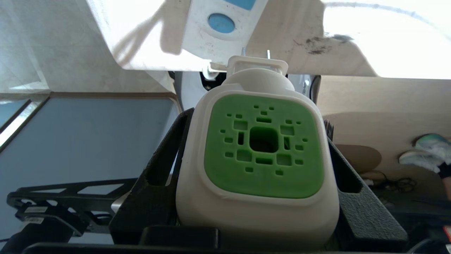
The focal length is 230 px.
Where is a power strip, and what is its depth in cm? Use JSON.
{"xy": [222, 28], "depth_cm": 23.3}
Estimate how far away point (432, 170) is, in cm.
117.5
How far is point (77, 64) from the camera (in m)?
1.286
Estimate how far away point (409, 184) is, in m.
1.344
